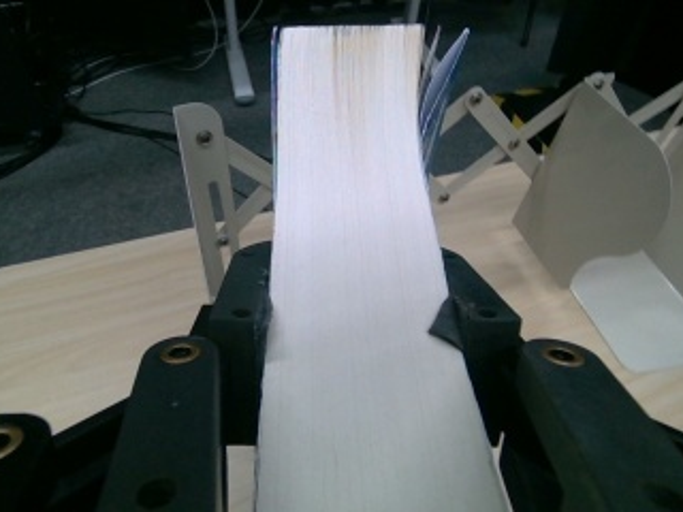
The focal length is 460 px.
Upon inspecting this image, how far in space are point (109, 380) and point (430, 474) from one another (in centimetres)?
30.4

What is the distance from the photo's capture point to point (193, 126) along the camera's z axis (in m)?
0.235

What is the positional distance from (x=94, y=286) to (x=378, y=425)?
35.4cm

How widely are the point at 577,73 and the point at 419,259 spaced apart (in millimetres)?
1670

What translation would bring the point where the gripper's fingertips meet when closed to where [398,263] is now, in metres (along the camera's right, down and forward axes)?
(0.010, -0.005, -0.024)

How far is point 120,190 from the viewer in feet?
4.227

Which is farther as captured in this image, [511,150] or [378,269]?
[511,150]

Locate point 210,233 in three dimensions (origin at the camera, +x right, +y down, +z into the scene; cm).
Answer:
(-8.1, -1.4, 28.0)

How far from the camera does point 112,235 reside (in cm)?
117.7

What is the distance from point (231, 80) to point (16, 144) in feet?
2.485

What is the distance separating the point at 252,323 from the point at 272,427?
1.6 cm

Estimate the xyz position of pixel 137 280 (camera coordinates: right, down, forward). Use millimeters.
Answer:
(-167, 20, 365)

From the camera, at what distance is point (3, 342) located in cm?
32.0

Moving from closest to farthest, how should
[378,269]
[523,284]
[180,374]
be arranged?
[180,374] → [378,269] → [523,284]

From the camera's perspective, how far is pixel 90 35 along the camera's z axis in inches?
65.87

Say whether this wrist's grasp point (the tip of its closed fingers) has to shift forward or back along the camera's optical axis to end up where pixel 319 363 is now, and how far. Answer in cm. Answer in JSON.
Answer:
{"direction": "back", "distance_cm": 3.8}

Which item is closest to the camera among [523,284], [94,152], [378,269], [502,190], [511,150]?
[378,269]

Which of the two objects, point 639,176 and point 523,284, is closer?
point 639,176

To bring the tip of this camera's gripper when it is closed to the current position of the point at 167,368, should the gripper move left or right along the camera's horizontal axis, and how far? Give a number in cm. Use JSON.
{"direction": "left", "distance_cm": 2.6}

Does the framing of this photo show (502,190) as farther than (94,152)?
No

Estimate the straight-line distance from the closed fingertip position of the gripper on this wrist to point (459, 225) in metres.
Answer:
0.333

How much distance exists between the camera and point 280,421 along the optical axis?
2.70 inches

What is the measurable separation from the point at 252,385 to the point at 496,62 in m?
2.018

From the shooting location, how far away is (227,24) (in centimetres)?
169.4

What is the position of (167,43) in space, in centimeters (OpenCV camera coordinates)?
(-64.1, -78.4, 164.6)

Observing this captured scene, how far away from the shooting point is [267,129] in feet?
4.973

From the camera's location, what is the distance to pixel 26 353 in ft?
1.038
